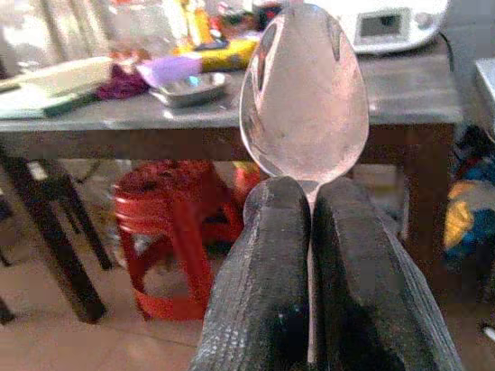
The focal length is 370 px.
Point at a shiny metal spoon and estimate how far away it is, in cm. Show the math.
Location: (306, 89)
Opposite edges: (254, 159), (352, 48)
Apparent size = √((352 − 254)² + (159 − 48)²) = 148 px
Physical size ≈ 4.9 cm
Depth = focal length × physical size ÷ apparent size = 370 × 4.9 ÷ 148 = 12.3 cm
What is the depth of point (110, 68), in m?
0.939
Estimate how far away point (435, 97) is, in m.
0.512
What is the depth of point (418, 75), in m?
0.634
